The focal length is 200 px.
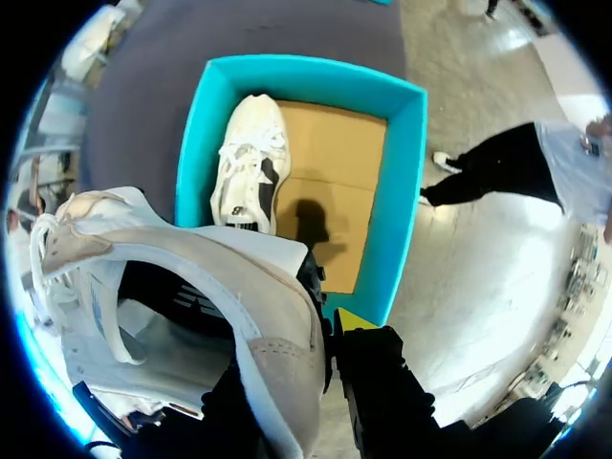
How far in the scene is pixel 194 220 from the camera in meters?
0.25

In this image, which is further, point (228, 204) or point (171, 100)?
point (171, 100)

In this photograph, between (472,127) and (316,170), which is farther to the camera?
(472,127)

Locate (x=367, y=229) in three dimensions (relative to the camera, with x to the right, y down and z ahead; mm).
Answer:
(90, -10, 370)

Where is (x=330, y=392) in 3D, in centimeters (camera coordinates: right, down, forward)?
(11.0, 159.8, 159.0)

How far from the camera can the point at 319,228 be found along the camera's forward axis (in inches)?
14.28

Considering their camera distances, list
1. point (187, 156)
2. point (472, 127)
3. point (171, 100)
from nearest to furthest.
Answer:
point (187, 156) < point (171, 100) < point (472, 127)

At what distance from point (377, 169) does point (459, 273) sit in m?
1.55

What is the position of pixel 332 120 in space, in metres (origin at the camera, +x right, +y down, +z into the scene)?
(0.023, -0.204, 0.318)

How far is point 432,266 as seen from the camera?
52.46 inches

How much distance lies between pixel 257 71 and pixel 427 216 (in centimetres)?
132.3

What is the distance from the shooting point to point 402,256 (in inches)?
9.51

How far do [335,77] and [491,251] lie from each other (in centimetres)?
199.8

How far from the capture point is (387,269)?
0.894 ft

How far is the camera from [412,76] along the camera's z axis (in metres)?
0.98

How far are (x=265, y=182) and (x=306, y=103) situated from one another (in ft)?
0.58

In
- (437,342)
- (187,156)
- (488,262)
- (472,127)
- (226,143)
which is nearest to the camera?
(187,156)

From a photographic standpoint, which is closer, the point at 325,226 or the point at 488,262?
the point at 325,226

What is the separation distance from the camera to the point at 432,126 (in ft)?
3.51

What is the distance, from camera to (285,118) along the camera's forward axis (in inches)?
12.25

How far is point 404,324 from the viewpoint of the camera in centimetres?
144.6

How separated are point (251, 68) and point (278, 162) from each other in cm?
15.1

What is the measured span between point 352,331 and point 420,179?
0.680ft
